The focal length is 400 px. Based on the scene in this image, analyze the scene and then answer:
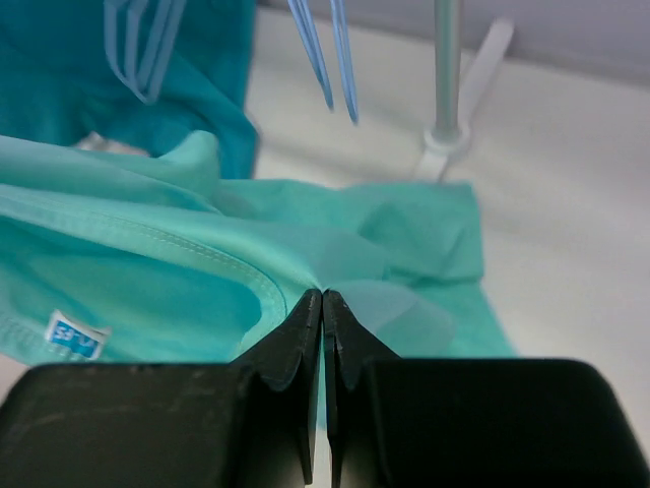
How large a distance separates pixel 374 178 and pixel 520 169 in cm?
17.7

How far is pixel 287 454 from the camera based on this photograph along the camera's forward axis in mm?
61

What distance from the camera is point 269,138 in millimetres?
571

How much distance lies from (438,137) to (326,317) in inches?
16.59

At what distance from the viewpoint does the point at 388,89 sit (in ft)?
1.831

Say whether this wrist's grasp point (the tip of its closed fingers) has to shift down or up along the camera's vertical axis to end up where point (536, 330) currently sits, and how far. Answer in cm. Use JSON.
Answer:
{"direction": "down", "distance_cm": 7.3}

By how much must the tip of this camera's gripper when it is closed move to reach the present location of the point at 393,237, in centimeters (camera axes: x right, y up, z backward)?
(7.8, 2.6, -28.7)

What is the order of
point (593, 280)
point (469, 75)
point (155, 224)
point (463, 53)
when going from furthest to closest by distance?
point (463, 53)
point (469, 75)
point (593, 280)
point (155, 224)

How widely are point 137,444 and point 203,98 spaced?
617 mm

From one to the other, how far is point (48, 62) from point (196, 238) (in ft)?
1.429

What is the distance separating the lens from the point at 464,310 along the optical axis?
0.433 m

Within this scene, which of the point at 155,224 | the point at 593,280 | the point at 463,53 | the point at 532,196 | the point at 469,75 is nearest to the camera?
the point at 155,224

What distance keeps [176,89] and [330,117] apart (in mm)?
234

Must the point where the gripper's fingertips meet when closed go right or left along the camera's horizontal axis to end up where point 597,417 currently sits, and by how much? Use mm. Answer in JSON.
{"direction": "right", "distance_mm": 21}

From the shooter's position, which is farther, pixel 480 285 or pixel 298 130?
pixel 298 130

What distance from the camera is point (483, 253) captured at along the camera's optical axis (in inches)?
17.99

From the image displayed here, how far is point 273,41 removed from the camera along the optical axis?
632mm

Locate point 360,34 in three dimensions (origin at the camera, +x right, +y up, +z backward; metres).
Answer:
(0.058, 0.316, -0.603)

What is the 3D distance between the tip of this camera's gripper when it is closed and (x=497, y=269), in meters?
0.359

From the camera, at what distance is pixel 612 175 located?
0.457 metres

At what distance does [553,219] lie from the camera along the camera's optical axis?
45.4cm

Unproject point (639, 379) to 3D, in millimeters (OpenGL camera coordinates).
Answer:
(311, -134, -387)

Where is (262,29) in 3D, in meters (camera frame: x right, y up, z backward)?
(-0.096, 0.345, -0.646)

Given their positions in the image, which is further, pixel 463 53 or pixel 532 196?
pixel 463 53

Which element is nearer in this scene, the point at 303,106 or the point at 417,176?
the point at 417,176

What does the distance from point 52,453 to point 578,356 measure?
48.0cm

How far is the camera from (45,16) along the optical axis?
441 millimetres
